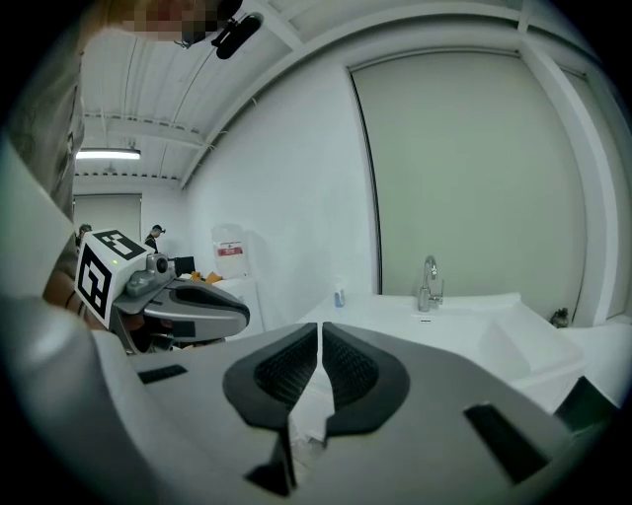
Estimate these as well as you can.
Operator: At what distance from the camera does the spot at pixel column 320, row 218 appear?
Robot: Maybe 87.8 centimetres.
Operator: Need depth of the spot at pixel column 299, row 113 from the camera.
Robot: Approximately 88.4 centimetres.
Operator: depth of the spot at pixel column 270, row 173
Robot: Depth: 108.4 centimetres.
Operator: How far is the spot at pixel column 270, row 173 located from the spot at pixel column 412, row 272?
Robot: 122.1 centimetres
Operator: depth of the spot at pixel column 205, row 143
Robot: Estimated at 158.7 centimetres.
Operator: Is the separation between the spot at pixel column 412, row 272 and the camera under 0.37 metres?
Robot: No.
